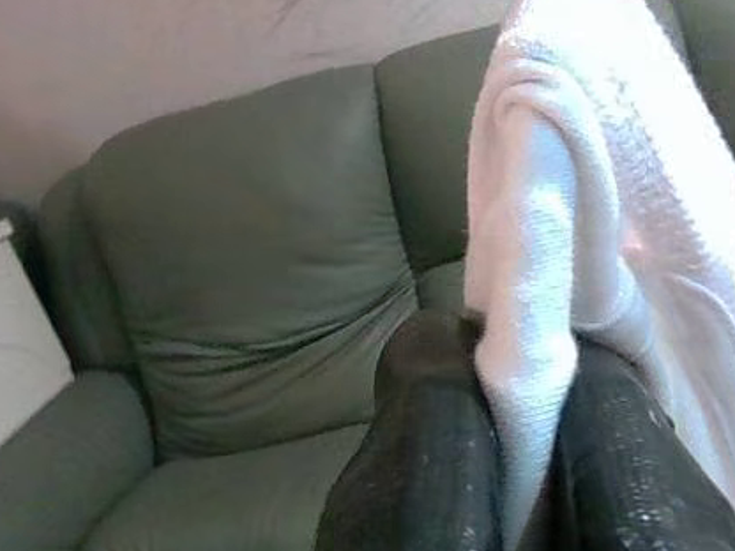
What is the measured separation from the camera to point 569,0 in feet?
0.258

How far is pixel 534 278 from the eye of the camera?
6.9 cm

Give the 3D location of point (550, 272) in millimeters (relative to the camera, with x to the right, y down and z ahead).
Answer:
(18, 0, 69)

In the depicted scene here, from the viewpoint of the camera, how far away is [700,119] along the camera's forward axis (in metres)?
0.089

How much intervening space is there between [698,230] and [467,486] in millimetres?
49

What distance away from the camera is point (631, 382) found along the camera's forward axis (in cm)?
6.9

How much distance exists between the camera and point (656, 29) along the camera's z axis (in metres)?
0.087

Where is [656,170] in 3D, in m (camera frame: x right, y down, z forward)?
(0.034, -0.013, 0.082)

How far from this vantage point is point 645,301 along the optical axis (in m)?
0.089

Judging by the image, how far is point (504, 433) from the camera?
0.066 meters

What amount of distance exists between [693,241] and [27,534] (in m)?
1.059

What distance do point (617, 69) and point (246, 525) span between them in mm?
969

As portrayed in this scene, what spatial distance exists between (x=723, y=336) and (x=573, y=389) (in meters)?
0.037

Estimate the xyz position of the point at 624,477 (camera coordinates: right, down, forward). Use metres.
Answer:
(0.021, 0.017, 0.057)

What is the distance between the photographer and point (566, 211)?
71 millimetres

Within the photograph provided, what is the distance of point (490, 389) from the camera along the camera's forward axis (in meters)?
0.067

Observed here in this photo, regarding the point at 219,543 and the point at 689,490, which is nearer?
the point at 689,490

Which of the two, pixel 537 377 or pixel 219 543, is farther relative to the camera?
pixel 219 543

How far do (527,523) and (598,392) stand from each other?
1.4 cm
